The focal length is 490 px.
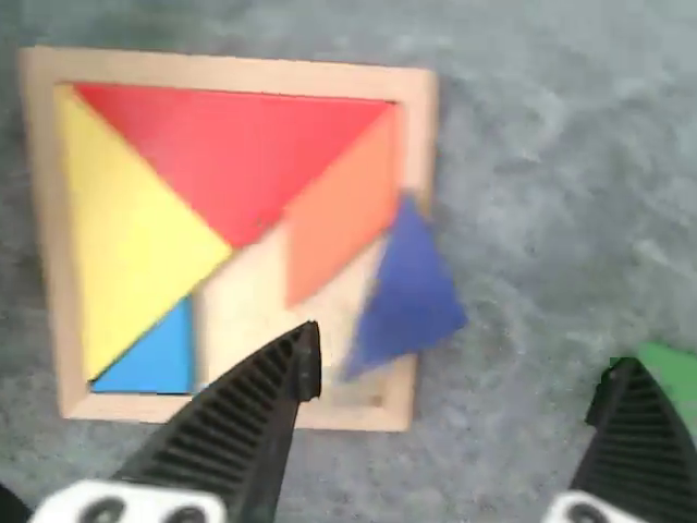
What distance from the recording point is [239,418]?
0.094 m

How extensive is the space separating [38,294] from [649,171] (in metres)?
0.219

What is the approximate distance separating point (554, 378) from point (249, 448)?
140mm

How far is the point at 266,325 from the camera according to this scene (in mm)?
179

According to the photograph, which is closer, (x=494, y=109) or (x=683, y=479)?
(x=683, y=479)

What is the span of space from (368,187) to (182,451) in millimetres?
105

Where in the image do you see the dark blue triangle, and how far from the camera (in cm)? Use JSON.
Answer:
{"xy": [404, 289], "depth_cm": 17.4}

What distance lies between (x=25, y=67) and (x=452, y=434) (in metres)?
0.197

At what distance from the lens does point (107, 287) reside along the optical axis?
0.171 m

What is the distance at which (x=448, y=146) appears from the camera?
0.169m

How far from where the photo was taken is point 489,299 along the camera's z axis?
7.14 inches

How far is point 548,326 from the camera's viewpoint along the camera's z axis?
0.184 meters

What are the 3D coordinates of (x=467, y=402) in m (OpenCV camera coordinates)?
(0.048, 0.056, 0.190)

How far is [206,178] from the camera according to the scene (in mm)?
164

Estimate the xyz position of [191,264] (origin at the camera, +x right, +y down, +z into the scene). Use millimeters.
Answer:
(-53, 3, 170)

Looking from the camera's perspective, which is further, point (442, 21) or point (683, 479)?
point (442, 21)

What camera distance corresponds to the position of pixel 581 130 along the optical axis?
0.168 m
